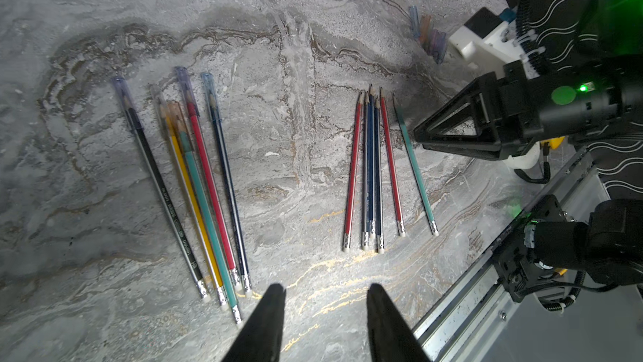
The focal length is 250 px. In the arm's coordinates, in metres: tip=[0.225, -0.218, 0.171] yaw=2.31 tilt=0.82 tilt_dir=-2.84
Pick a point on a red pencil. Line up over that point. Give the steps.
Red pencil: at (358, 109)
Where the gripper would land: (259, 258)
Gap right in the image ≈ 0.110 m
Gap up in the image ≈ 0.161 m
Image right, in the arm's axes = (cos(yaw), sin(yaw)) = (cos(2.31), sin(2.31)) = (-0.674, 0.739)
Image up, in the arm's axes = (-sin(yaw), cos(yaw)) = (-0.739, -0.674)
Move = gap right × image right + gap up × image up = 0.110 × (-0.674, 0.739) + 0.161 × (-0.739, -0.674) = (-0.193, -0.027) m
New position = tip + move = (0.225, -0.218) + (-0.193, -0.027) = (0.032, -0.245) m
Length of the move = √((-0.193)² + (-0.027)²) = 0.195 m
Lined up before the move (within 0.02 m)? 0.195 ≥ 0.02, so no
